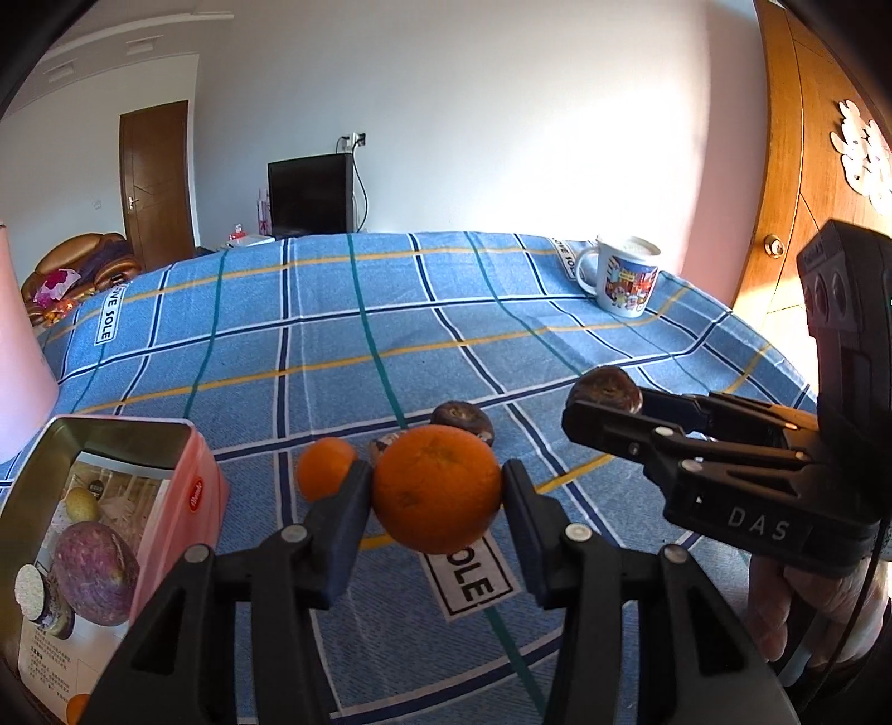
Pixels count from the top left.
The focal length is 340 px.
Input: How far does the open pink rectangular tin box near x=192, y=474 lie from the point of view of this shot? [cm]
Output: 12.3 centimeters
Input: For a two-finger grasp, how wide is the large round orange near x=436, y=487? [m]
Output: 0.042 meters
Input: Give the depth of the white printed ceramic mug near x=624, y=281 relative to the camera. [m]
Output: 0.372 meters
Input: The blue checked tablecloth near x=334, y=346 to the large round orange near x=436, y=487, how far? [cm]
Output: 21.2 centimeters
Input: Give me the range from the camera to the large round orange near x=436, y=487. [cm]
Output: 10.1 centimeters
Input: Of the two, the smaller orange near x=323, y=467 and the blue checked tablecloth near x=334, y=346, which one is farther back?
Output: The blue checked tablecloth
